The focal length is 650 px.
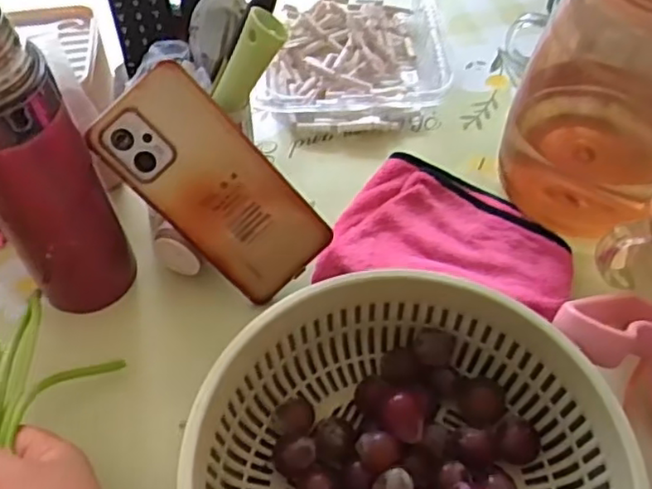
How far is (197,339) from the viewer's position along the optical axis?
1.492ft

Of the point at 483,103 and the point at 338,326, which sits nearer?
the point at 338,326

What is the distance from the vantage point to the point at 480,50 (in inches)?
25.16

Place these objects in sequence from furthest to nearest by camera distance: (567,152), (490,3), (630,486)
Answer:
(490,3) → (567,152) → (630,486)

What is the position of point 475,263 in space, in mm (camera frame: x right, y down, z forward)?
(107, 13, 469)

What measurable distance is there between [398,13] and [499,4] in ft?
0.390

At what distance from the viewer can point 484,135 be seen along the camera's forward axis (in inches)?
22.17

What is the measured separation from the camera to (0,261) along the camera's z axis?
0.482 m

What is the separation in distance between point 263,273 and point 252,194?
5.5 centimetres

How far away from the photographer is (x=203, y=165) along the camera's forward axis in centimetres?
42.4

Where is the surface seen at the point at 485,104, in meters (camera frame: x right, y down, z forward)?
(0.143, -0.126, 0.589)

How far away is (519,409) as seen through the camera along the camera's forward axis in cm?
41.3

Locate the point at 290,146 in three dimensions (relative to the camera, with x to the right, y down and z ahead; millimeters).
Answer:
(-31, -84, 561)

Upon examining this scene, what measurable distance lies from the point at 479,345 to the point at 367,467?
0.342ft

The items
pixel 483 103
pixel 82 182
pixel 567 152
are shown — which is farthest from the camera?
pixel 483 103

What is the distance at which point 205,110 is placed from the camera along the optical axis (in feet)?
1.373

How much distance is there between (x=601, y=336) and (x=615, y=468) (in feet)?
0.229

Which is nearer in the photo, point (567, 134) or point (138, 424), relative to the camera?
point (138, 424)

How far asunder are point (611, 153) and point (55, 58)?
0.405 m

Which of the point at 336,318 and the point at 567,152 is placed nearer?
the point at 336,318

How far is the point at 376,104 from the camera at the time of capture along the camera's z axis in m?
0.510

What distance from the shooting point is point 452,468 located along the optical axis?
37.7 cm

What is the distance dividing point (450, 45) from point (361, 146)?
0.554 feet
